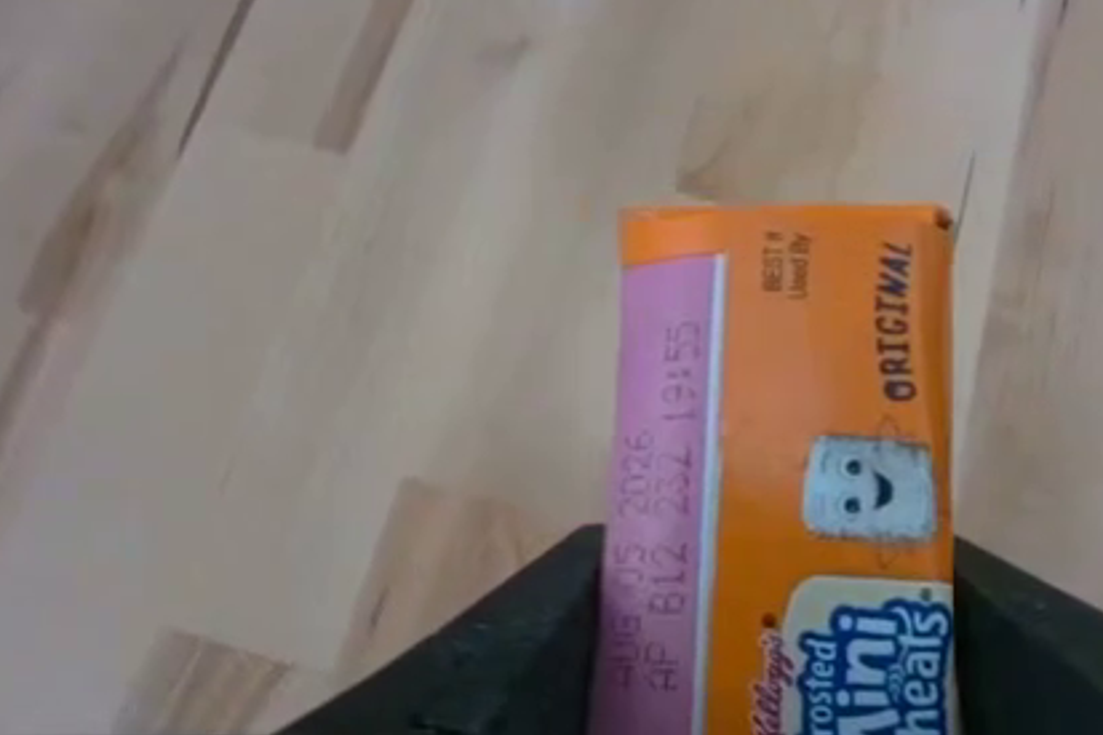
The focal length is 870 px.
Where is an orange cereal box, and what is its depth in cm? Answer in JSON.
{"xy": [773, 733], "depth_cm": 8.4}
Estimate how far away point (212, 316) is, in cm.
22.1
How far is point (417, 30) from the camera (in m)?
0.246
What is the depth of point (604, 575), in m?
0.093
